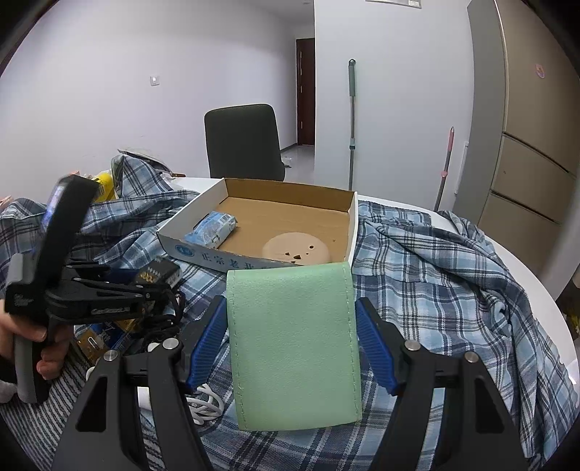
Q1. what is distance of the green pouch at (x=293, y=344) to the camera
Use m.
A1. 0.108

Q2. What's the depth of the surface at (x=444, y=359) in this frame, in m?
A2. 0.065

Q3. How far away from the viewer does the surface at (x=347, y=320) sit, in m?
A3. 0.115

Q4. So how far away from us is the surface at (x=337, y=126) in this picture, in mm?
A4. 1201

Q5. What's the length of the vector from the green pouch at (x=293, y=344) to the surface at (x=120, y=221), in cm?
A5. 32.7

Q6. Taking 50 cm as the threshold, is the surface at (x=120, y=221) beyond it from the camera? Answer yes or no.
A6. No.

